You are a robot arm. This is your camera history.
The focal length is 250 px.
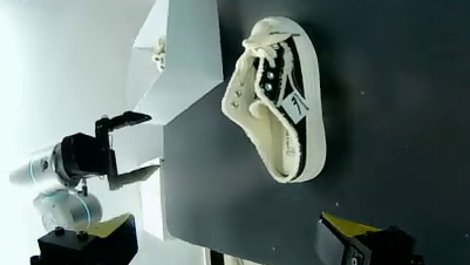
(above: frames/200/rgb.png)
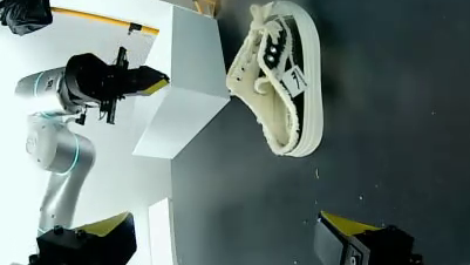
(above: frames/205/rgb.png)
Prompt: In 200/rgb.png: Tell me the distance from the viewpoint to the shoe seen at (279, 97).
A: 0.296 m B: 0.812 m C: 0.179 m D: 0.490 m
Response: A

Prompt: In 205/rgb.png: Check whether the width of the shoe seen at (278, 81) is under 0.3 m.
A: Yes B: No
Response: A

